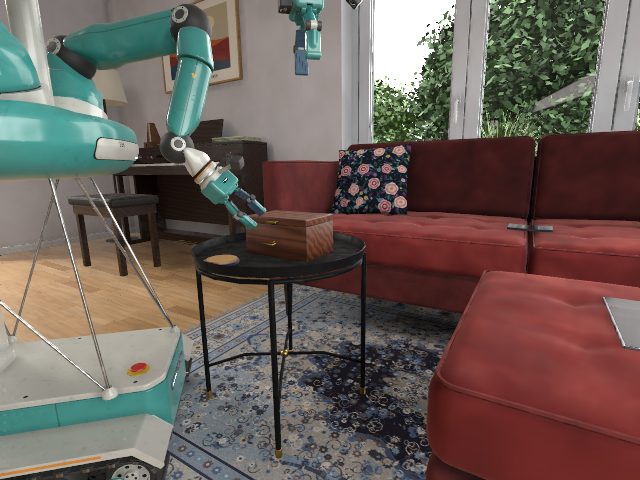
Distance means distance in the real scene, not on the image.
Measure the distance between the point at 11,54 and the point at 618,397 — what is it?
92.8 cm

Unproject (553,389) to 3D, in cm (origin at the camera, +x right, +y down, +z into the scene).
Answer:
(25.2, 16.1, 38.1)

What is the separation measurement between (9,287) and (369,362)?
7.226 feet

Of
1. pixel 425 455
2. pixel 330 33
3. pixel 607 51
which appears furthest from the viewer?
pixel 330 33

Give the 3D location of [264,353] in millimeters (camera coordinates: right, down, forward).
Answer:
(-161, 328, 1023)

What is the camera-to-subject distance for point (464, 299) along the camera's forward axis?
3.821 feet

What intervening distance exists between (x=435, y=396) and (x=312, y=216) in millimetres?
568

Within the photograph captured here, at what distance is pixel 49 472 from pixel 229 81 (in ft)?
8.857

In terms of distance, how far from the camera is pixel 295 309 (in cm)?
168.5

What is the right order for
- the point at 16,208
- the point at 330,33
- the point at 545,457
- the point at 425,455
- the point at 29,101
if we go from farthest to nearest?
1. the point at 16,208
2. the point at 330,33
3. the point at 425,455
4. the point at 29,101
5. the point at 545,457

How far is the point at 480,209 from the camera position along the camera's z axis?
1560mm

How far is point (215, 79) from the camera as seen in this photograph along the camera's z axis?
2.830 meters

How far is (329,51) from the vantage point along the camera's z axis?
90.42 inches

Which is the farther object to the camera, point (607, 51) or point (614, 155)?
point (607, 51)

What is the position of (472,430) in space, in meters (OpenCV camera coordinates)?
(0.172, 0.215, 0.398)

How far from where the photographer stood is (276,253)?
91.5cm

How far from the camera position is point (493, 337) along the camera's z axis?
0.493 meters

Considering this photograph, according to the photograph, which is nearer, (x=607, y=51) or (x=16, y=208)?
(x=607, y=51)

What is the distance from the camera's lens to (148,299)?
73.53 inches

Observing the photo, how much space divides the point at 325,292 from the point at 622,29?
189.4 centimetres

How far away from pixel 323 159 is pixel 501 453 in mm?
2233

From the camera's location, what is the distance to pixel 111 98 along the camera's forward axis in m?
3.102

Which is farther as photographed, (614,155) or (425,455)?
(614,155)
